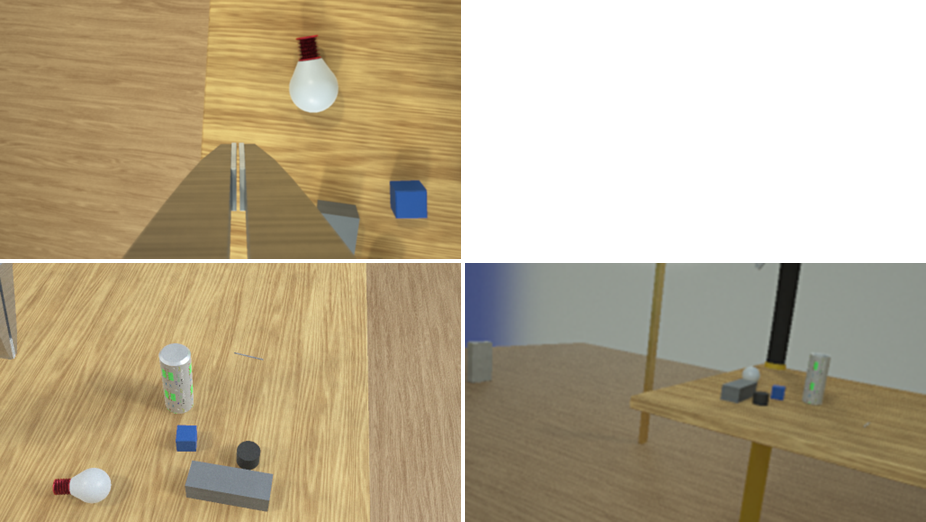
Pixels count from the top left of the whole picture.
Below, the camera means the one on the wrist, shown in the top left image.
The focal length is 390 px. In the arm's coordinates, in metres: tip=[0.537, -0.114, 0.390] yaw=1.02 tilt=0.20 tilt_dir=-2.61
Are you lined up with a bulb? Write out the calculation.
Bulb: at (312, 78)
Going straight down, the gripper lands at: (286, 74)
Gap right in the picture ≈ 0.031 m
Gap up in the picture ≈ 0.000 m
Picture right, in the arm's axes = (cos(yaw), sin(yaw)) = (cos(1.02), sin(1.02)) = (0.523, 0.852)
Picture up, in the arm's axes = (-sin(yaw), cos(yaw)) = (-0.852, 0.523)
Move = gap right · picture right + gap up · picture up = 0.031 · (0.523, 0.852) + 0.000 · (-0.852, 0.523) = (0.016, 0.026) m
Goal = tip + move = (0.537, -0.114) + (0.016, 0.026) = (0.553, -0.088) m
Distance to move = √(0.016² + 0.026²) = 0.031 m
Lined up (within 0.02 m)? 0.031 ≥ 0.02, so no
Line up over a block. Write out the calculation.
Block: at (341, 220)
Going straight down, the gripper lands at: (286, 74)
Gap right in the picture ≈ 0.068 m
Gap up in the picture ≈ -0.165 m
Picture right, in the arm's axes = (cos(yaw), sin(yaw)) = (cos(1.02), sin(1.02)) = (0.523, 0.852)
Picture up, in the arm's axes = (-sin(yaw), cos(yaw)) = (-0.852, 0.523)
Move = gap right · picture right + gap up · picture up = 0.068 · (0.523, 0.852) + (-0.165) · (-0.852, 0.523) = (0.176, -0.028) m
Goal = tip + move = (0.537, -0.114) + (0.176, -0.028) = (0.713, -0.142) m
Distance to move = √(0.176² + (-0.028)²) = 0.178 m
Already lined up (within 0.02 m)? 0.178 ≥ 0.02, so no
